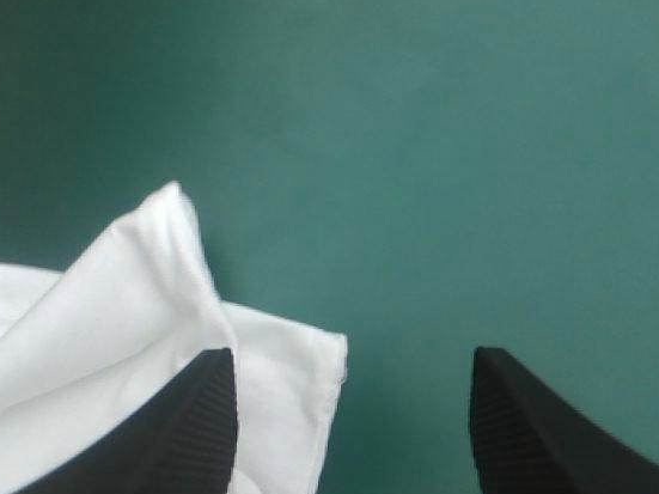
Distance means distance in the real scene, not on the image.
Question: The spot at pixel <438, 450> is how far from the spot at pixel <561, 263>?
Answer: 3 inches

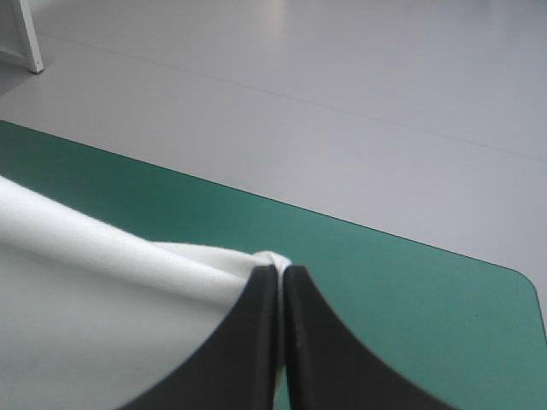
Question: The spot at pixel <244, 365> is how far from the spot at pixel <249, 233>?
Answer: 22 inches

